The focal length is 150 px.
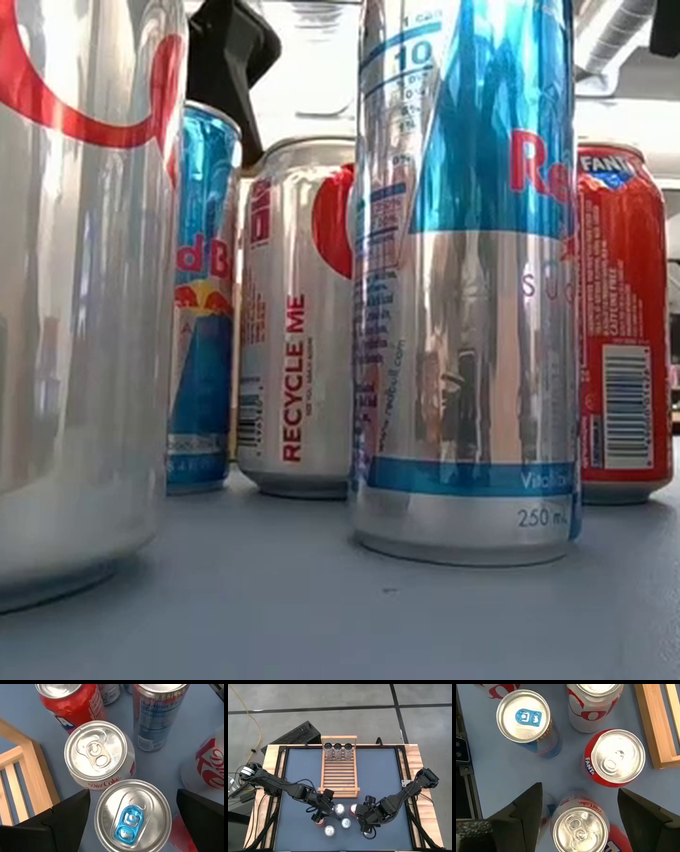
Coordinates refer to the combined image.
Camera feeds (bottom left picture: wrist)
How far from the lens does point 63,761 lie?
0.26m

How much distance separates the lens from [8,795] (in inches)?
10.27

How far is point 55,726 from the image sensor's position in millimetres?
288

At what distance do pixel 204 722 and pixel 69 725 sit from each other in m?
0.22

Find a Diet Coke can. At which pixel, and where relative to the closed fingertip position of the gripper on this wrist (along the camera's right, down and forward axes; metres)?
(100,754), offset (-0.025, -0.032, 0.018)

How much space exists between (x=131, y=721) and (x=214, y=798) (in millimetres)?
179

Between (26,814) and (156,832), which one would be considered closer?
(156,832)

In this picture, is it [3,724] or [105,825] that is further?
[3,724]

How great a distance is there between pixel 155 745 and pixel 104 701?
0.410ft

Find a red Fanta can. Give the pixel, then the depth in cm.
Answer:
(69, 702), 15.6 cm

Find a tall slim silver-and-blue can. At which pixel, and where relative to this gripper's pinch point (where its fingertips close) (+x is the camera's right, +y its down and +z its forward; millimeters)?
[158, 714], offset (31, -74, 40)

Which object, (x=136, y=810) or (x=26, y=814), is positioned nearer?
(x=136, y=810)

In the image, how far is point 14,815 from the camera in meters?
0.25

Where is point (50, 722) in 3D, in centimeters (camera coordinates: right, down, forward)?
(-11.7, -8.5, 29.2)

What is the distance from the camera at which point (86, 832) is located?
22.5cm

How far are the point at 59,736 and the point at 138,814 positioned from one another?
0.763ft

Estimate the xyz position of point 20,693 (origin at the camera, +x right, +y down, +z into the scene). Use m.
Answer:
(-0.192, -0.158, 0.327)

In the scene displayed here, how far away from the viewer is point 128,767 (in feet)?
0.43

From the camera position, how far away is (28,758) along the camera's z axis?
0.808 ft

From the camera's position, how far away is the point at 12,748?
0.945ft
